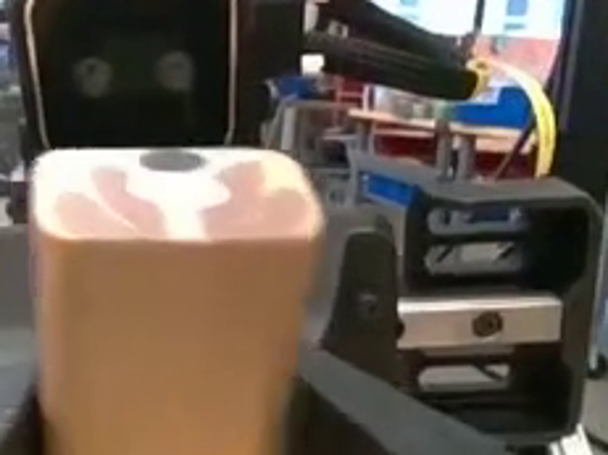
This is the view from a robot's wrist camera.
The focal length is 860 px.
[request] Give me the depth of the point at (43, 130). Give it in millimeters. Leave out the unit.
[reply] 178
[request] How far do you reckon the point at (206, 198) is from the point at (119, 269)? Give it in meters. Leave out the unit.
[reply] 0.011
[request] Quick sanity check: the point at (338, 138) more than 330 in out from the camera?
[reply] No.
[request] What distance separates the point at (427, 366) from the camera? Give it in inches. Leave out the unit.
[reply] 7.5
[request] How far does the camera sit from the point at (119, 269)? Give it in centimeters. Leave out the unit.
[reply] 7.8
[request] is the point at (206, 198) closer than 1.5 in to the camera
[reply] No.
